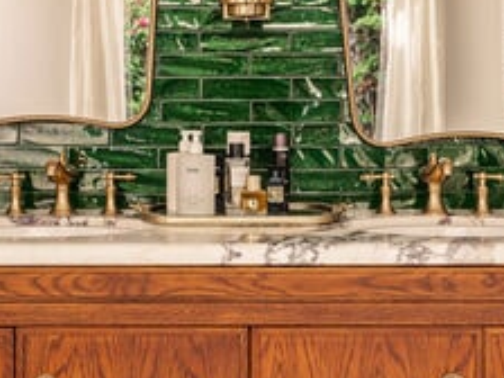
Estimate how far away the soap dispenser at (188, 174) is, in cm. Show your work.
Opposite edges: (192, 129), (191, 219)
Physical size ≈ 20.2 cm
Size in the image = √((192 - 191)² + (219 - 129)²) = 90 px
Focal length ≈ 1250 px
Distance from the camera = focal length × physical size / size in the image = 1250 × 20.2 / 90 = 280.6 cm
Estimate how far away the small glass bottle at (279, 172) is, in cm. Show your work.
Opposite edges: (278, 131), (278, 212)
Physical size ≈ 18.3 cm
Size in the image = 212 - 131 = 81 px
Distance from the camera = focal length × physical size / size in the image = 1250 × 18.3 / 81 = 282.4 cm
